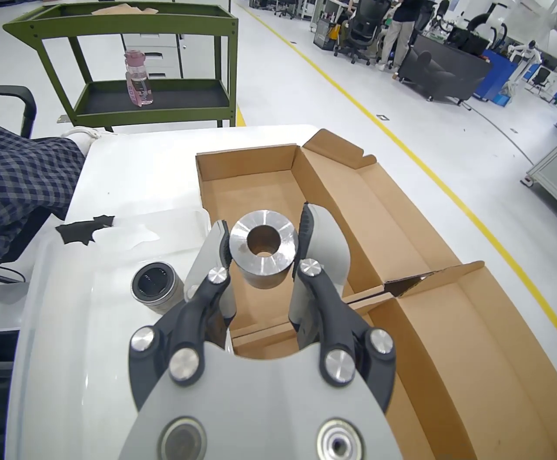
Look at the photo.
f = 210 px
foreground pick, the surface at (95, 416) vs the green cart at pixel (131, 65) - The surface at (95, 416).
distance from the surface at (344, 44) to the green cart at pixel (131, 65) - 346 cm.
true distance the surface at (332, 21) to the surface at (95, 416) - 474 cm.
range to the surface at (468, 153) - 180 cm.
